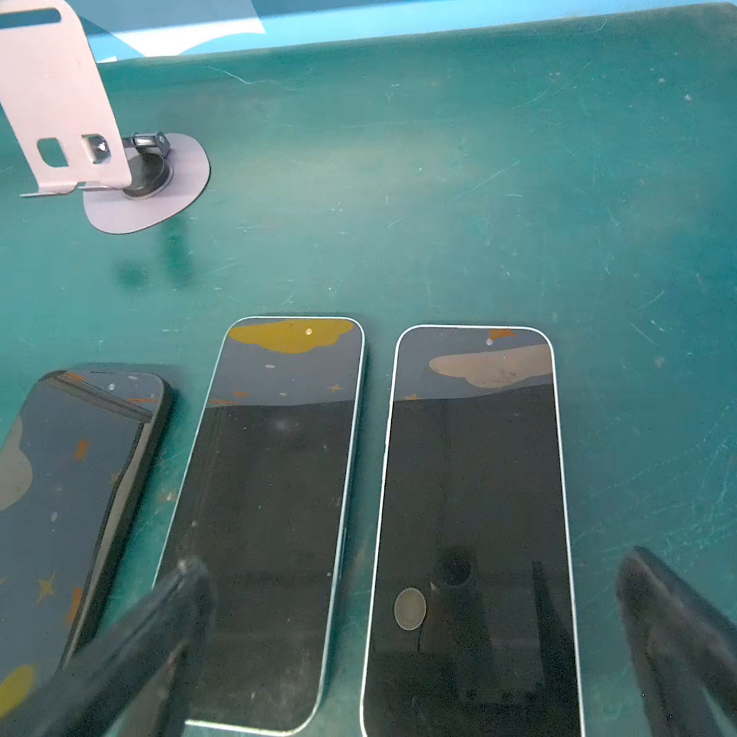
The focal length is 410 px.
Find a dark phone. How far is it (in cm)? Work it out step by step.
Position in the image: (263, 497)
Opposite edges: (177, 508), (342, 530)
Apparent size = sqrt((342 - 177)^2 + (530 - 508)^2) = 166 px
Real size: about 7.1 cm
Distance from the camera = focal length * real size / apparent size = 410 * 7.1 / 166 = 17.5 cm
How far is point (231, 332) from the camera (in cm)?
20.9
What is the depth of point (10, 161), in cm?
30.4
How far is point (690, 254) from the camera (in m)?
0.22
